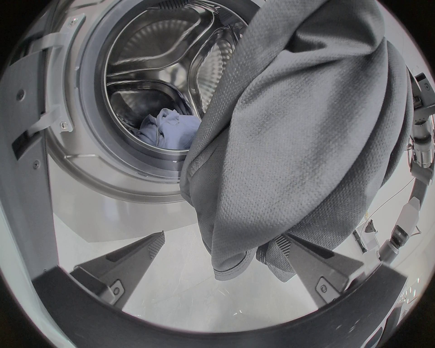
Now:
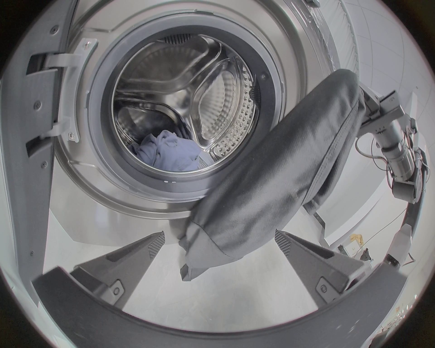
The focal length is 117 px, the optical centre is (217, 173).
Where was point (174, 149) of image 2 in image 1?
[176, 127]
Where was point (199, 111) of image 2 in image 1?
[197, 85]
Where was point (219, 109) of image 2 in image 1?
[217, 81]
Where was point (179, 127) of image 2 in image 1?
[178, 104]
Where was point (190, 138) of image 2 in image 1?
[191, 114]
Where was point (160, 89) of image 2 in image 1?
[152, 66]
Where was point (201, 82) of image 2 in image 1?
[196, 54]
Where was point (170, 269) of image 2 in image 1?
[188, 251]
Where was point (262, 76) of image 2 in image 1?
moved
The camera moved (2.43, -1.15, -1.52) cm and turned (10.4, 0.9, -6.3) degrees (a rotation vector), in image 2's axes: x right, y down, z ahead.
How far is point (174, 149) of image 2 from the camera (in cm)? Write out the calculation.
Same point in image 1: (176, 127)
Lens distortion: small
Corrected for the turn = (176, 127) rotated by (-10.4, -0.9, 6.3) degrees = (180, 146)
Parallax in x = 180 - 174 = 6 px, too small to triangulate
Depth: about 35.1 cm
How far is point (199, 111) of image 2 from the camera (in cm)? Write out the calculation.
Same point in image 1: (197, 85)
Lens distortion: too large to triangulate
Depth: about 41.5 cm
